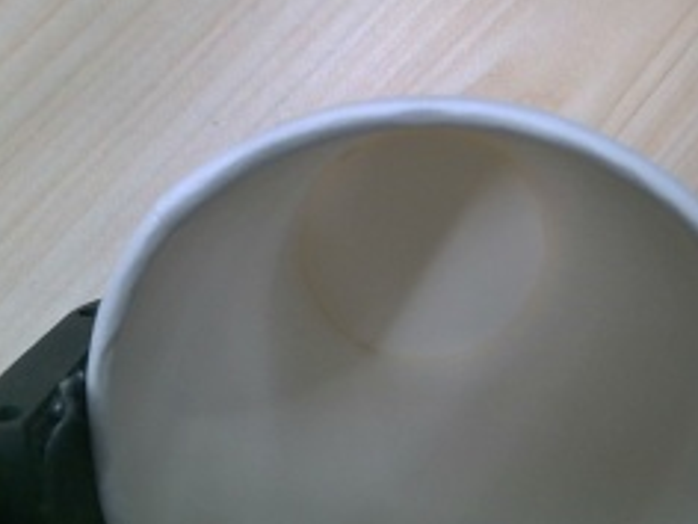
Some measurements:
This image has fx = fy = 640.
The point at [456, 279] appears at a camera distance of 0.14 meters.
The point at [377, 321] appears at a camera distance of 0.15 meters.
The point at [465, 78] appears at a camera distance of 0.18 meters.
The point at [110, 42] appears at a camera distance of 0.19 meters.
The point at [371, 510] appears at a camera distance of 0.11 meters.
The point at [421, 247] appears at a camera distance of 0.14 meters.
